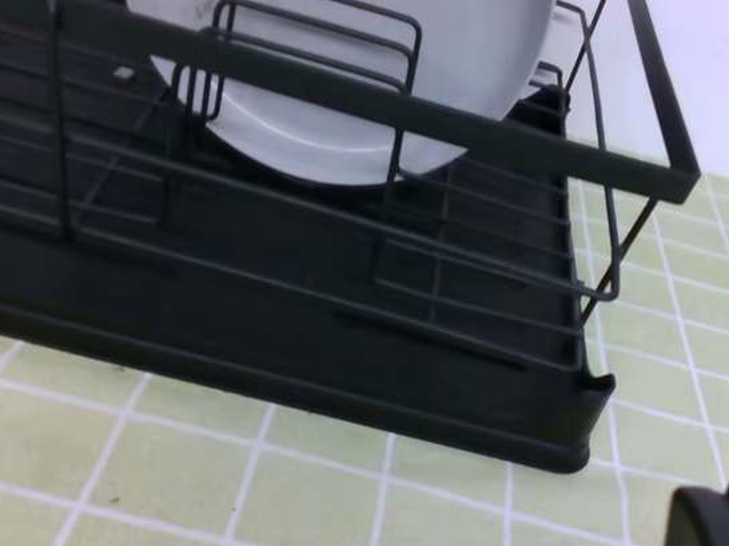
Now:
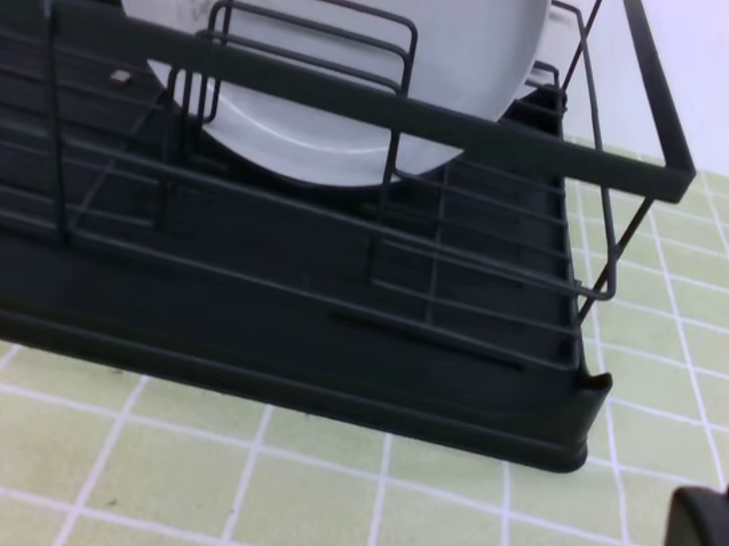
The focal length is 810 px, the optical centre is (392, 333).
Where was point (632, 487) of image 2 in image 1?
[634, 488]
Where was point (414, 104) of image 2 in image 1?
[418, 103]
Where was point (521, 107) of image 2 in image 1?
[524, 107]
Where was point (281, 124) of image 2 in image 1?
[284, 122]
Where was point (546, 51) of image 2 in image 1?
[550, 51]
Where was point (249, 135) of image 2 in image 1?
[252, 133]
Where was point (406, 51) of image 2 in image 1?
[410, 49]
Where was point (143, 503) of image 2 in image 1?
[145, 501]
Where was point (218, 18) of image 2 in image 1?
[222, 15]
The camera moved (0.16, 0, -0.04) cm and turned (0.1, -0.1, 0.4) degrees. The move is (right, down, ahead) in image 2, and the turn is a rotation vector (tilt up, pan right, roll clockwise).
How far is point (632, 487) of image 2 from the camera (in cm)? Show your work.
Match in image 1: (634, 488)
Lens distortion: small
Without the rotation = (634, 488) rotated by (-0.1, 0.1, -0.4) degrees = (637, 488)
Disparity in x = 637 - 632 = 5 px, too small to triangulate
Estimated depth ~ 33.7 cm
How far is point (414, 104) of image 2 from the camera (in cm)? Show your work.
Match in image 1: (418, 103)
Lens distortion: small
Without the rotation = (418, 103) rotated by (-0.1, 0.1, -0.4) degrees = (418, 104)
Disparity in x = 418 - 414 = 4 px, too small to triangulate
Estimated depth ~ 26.0 cm
